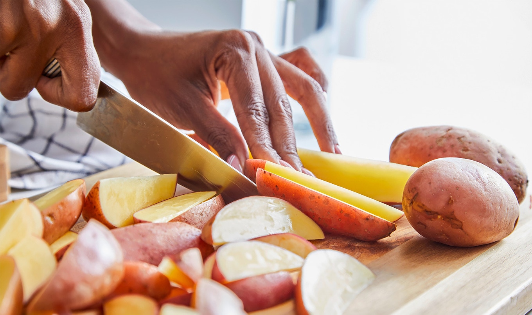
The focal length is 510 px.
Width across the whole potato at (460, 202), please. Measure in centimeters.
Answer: 7.1 centimeters
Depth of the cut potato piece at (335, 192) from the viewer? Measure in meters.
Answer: 0.350 meters
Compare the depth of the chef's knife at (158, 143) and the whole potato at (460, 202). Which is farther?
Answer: the chef's knife
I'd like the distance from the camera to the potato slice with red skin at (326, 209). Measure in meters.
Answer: 0.321 meters
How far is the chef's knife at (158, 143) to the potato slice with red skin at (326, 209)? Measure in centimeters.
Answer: 12.9 centimeters
